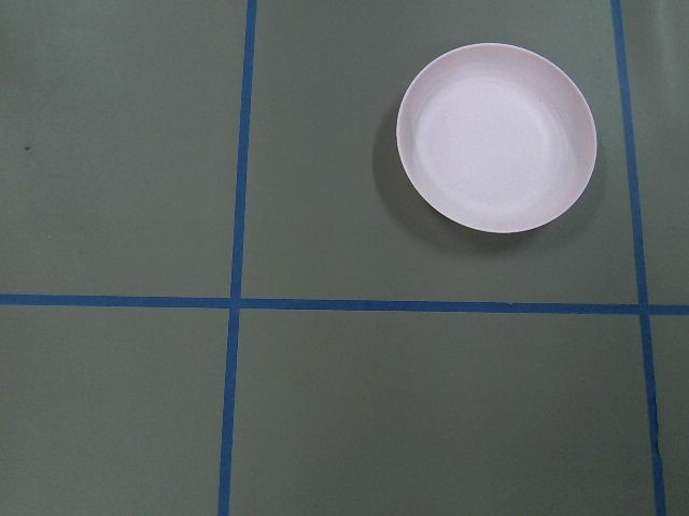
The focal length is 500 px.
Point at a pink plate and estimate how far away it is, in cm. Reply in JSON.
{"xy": [496, 138], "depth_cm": 51.6}
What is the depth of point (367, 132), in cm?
51.9
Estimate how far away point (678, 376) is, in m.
0.483
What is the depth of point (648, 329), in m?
0.490
